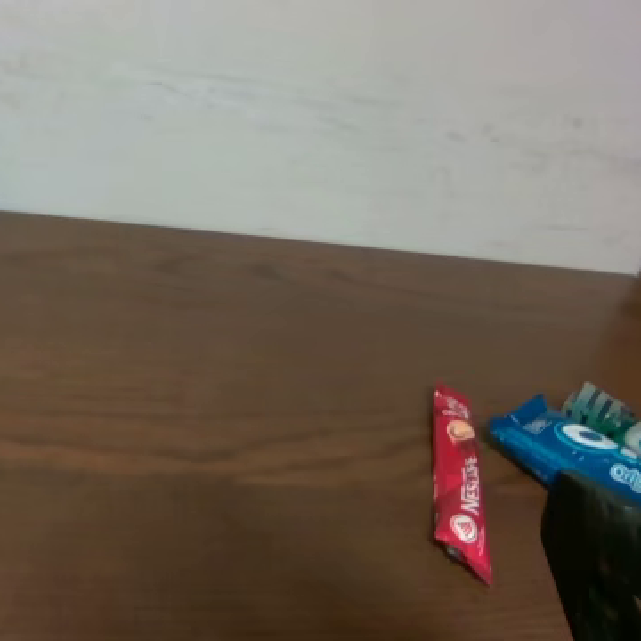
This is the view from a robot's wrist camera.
- the blue packet at pixel (551, 444) depth estimate: 14 in
- gripper tip distance to the red snack bar at pixel (458, 508): 10 in
- the blue packet at pixel (551, 444) offset left or right: right: 7 in
